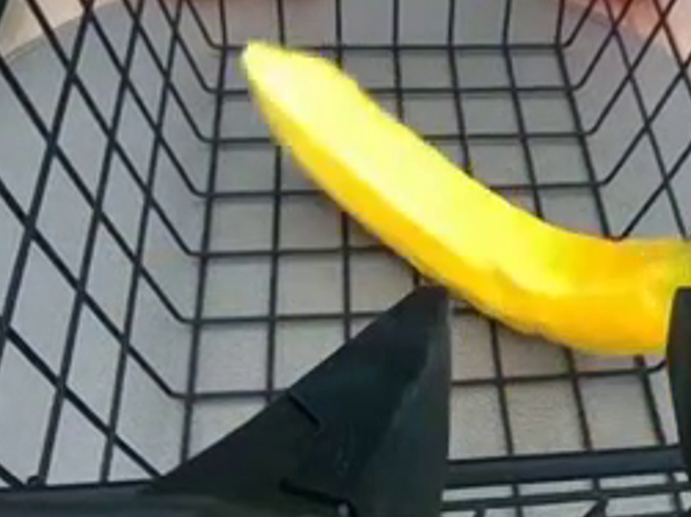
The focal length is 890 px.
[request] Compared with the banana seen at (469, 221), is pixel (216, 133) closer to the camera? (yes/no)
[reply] no
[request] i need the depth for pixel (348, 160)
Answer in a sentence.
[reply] From the viewpoint of this photo, pixel (348, 160) is 31.0 cm away.
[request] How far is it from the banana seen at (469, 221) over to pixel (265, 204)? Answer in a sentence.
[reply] The distance of the banana seen at (469, 221) from pixel (265, 204) is about 10.1 cm.
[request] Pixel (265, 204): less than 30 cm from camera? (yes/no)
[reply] no
